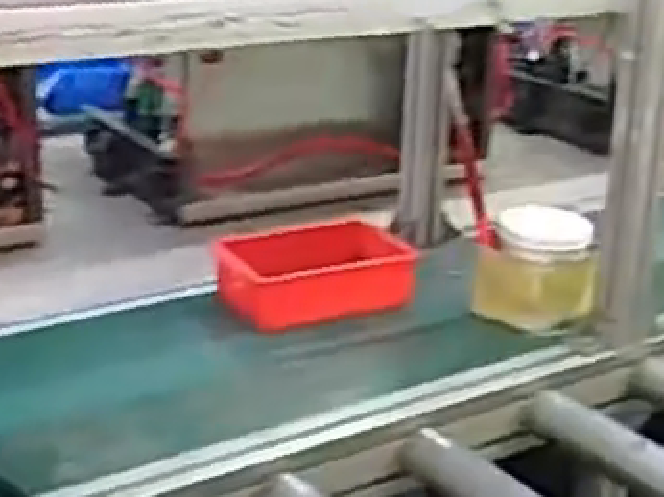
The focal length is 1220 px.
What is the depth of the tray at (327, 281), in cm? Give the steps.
Edge pixels: (217, 289), (418, 256)
True size ~ 22.1 cm
Apparent size = sqrt((418 - 217)**2 + (289 - 256)**2) = 204 px
Distance = focal length * true size / apparent size = 1220 * 22.1 / 204 = 132.2 cm
